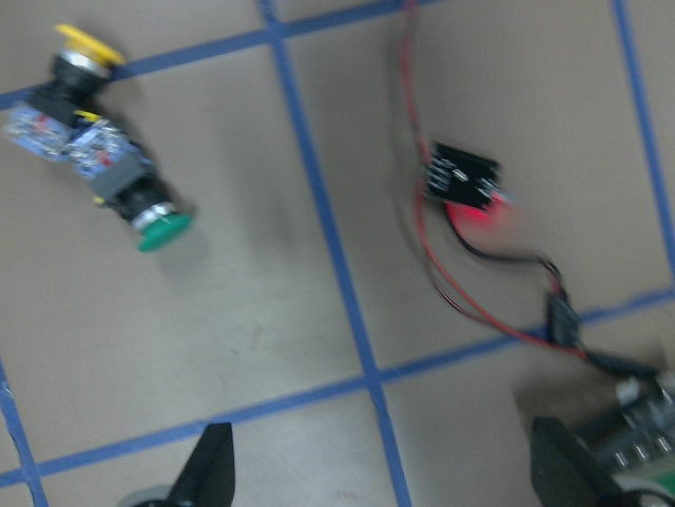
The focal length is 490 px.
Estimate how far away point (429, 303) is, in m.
0.350
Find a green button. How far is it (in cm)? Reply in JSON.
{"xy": [170, 226], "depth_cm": 30.0}
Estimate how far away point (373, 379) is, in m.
0.351
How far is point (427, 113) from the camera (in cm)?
34.0
